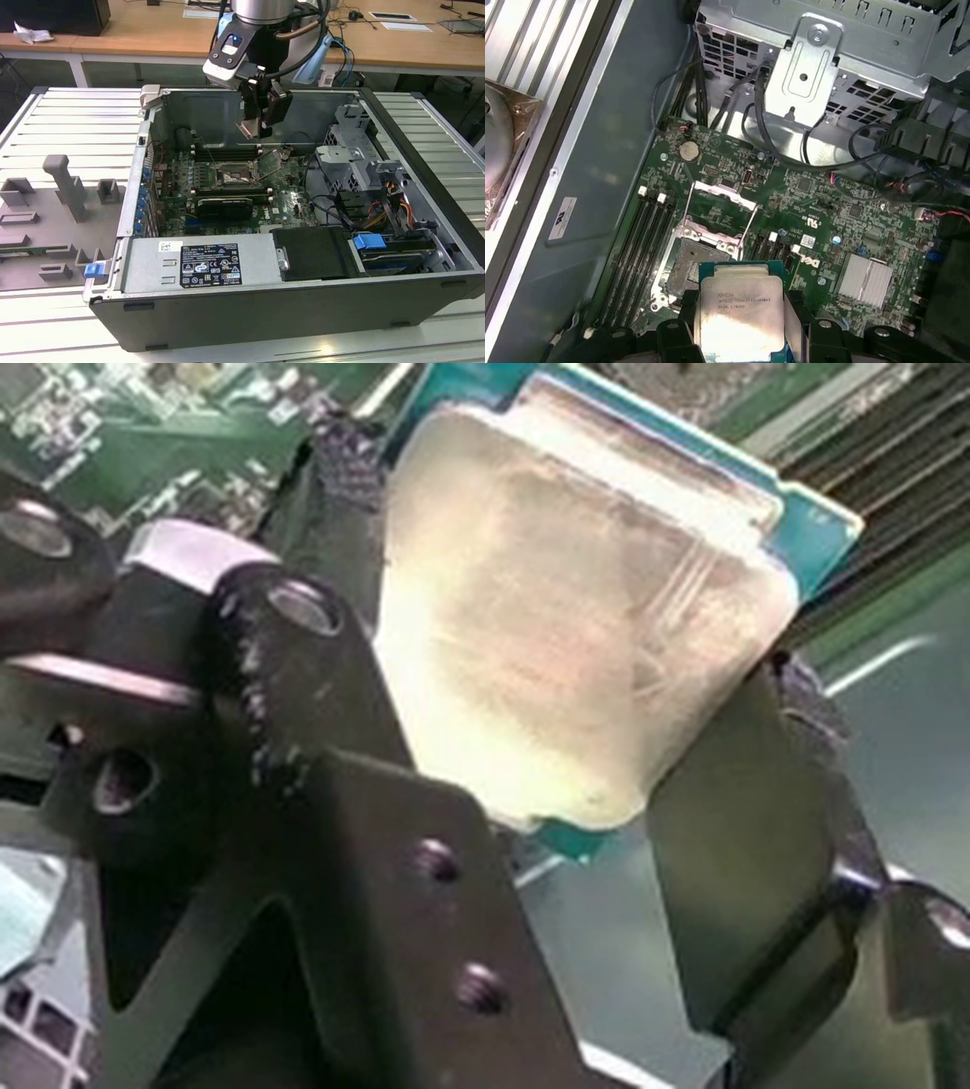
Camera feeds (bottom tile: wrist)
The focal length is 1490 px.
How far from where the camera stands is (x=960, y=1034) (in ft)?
0.337

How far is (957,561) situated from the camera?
31.7cm

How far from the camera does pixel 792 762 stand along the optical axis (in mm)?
138

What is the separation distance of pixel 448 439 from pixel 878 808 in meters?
0.185

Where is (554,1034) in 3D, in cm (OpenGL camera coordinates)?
(0.4, -1.6, -7.9)

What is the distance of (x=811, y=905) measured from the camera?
0.127 meters

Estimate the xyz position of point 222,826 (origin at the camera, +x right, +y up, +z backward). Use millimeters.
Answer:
(-18, -7, -102)

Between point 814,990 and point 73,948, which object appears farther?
point 73,948

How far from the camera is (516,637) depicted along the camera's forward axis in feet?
0.475

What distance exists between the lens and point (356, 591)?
0.406ft

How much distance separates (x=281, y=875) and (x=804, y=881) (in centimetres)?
5.6

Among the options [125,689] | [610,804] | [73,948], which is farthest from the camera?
[73,948]

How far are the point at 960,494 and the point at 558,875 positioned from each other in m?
0.125

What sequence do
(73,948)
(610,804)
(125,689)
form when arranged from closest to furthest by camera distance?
(125,689), (610,804), (73,948)

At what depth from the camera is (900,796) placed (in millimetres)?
293

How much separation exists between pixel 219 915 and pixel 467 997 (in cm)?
2.4

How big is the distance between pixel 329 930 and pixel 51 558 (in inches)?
1.50

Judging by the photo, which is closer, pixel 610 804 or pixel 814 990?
pixel 814 990

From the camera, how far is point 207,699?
0.110 m

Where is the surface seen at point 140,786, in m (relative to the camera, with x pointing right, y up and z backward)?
(-0.026, -0.005, -0.112)

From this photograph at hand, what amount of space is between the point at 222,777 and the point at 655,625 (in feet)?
0.181

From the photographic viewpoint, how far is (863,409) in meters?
0.297
